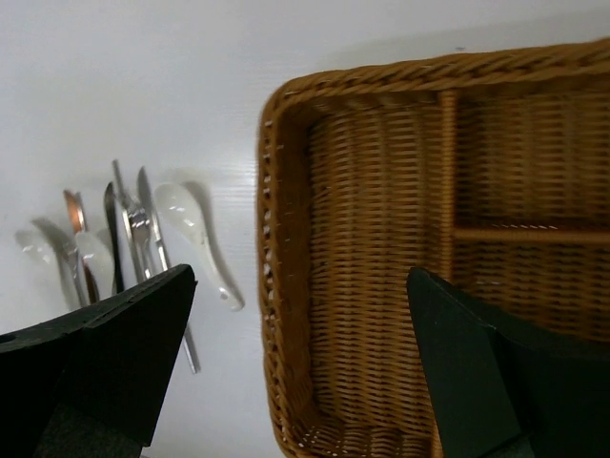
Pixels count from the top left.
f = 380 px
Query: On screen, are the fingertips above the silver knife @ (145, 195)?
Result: No.
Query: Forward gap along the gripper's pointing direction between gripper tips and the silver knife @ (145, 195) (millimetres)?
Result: About 183 millimetres.
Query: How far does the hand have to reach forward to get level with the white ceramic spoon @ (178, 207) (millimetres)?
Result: Approx. 158 millimetres.
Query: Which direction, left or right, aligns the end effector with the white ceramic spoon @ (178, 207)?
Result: Left, judging by the image.
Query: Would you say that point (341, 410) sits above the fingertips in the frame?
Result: No.
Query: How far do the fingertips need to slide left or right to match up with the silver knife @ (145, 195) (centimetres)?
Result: That's 16.5 centimetres left.
